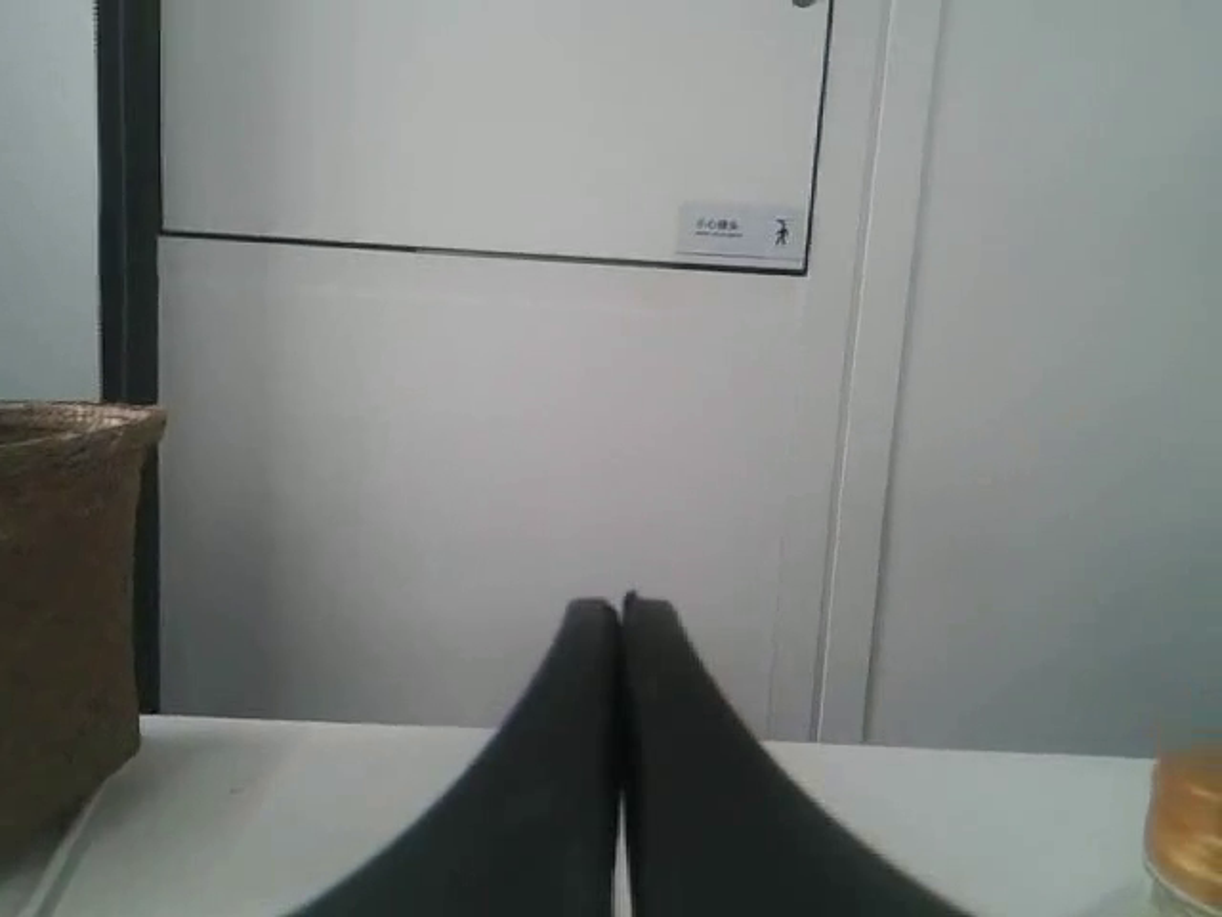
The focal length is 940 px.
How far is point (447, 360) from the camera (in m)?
1.153
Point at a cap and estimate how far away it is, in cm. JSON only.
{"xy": [1192, 828], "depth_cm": 41.5}
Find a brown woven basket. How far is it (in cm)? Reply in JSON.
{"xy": [56, 610], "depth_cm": 54.1}
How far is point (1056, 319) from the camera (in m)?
1.131
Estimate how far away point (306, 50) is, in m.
1.111
